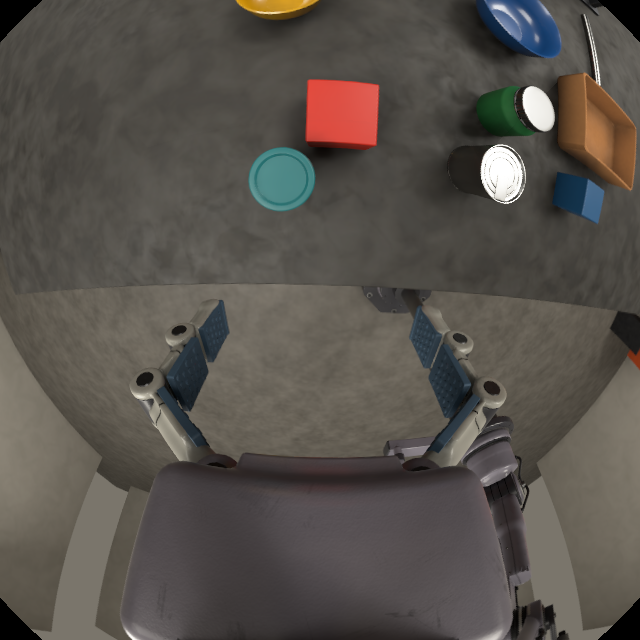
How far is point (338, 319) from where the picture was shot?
135.1 cm

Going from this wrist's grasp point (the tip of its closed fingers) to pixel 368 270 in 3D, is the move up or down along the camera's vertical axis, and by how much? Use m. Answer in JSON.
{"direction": "up", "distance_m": 0.058}

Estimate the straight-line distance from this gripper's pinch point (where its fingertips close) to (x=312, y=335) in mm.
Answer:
1273

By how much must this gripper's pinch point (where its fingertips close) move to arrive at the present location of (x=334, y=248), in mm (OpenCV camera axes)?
(16, -80, 140)

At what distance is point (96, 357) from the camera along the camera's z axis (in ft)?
5.166

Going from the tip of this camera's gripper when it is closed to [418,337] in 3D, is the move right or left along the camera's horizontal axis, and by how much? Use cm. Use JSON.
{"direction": "right", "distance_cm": 5.3}

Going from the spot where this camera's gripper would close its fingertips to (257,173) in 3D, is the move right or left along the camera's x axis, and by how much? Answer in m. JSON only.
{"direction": "left", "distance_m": 0.048}

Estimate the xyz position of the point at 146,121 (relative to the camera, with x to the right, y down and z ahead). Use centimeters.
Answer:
(-20.1, -23.0, 18.3)

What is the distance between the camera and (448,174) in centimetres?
22.5

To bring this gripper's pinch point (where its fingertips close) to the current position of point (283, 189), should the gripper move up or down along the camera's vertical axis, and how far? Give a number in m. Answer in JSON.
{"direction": "up", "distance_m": 0.100}

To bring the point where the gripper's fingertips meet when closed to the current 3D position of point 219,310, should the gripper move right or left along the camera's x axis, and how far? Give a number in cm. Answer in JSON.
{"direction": "left", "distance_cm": 5.3}

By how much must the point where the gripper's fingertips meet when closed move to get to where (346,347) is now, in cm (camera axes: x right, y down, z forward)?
(15.2, 15.9, 131.7)

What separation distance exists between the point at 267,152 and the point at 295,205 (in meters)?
0.048

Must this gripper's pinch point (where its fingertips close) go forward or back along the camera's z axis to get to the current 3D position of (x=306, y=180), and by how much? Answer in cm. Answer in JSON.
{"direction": "forward", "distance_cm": 3.5}

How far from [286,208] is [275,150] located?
0.048 metres

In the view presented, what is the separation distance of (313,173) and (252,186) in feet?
0.158

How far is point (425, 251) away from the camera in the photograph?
0.279 m

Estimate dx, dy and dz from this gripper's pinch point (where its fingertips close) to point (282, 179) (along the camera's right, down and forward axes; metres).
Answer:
(-0.029, -0.107, 0.035)

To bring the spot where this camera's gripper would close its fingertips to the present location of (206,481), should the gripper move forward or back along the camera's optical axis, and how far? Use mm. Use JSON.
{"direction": "back", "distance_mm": 99}

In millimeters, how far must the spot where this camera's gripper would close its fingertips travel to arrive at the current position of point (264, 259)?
175
